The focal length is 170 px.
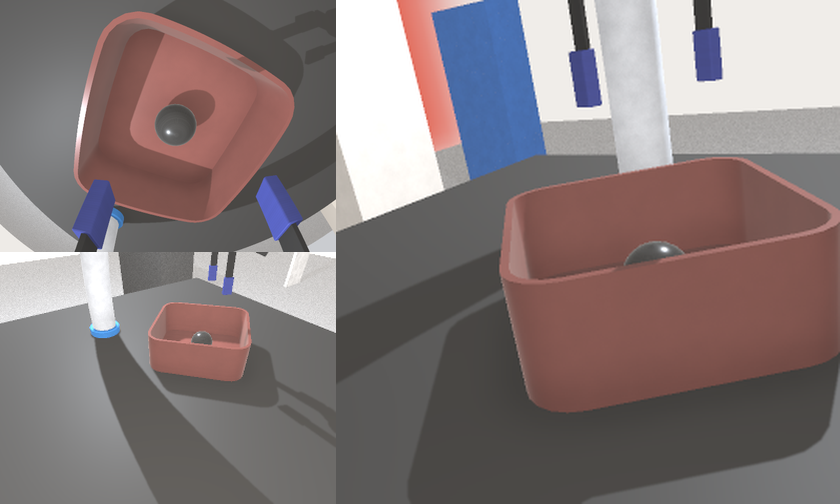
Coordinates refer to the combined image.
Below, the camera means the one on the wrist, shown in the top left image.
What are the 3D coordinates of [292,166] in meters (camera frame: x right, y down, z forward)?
(0.284, 0.092, 0.314)

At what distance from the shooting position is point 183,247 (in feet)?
1.506

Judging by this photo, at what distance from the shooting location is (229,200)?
0.220 metres

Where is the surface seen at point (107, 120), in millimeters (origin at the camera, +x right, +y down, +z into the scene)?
(-96, -9, 261)

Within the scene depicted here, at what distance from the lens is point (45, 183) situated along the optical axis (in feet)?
1.106

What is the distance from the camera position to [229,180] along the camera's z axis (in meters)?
0.238

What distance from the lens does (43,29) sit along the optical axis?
0.194 m

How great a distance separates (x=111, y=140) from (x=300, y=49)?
35.7 cm

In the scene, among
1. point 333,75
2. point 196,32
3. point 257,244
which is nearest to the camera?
point 196,32

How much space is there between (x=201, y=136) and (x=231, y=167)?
0.223 ft

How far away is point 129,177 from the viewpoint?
27.5cm

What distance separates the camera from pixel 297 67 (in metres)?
0.221

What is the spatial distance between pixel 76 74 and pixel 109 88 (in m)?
0.065

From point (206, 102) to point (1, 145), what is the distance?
0.494 m

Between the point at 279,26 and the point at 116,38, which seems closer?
the point at 116,38

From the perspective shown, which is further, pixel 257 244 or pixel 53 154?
pixel 257 244

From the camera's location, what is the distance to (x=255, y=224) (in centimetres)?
41.2
